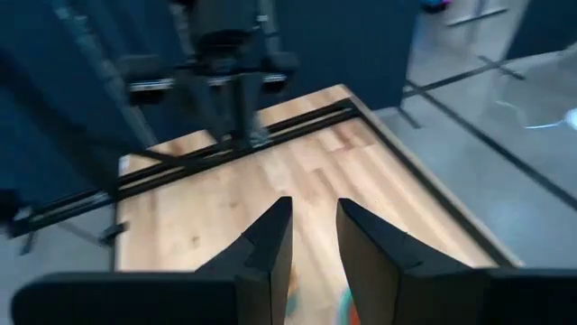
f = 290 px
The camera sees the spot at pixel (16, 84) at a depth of 1.7 feet.
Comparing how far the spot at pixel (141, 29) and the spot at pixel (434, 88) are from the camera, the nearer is the spot at pixel (141, 29).
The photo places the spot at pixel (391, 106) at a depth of 7.0 feet.
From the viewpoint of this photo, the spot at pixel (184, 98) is 1.0 feet away.
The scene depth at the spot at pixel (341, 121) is 3.0 feet.
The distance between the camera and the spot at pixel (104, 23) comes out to 4.3 feet.
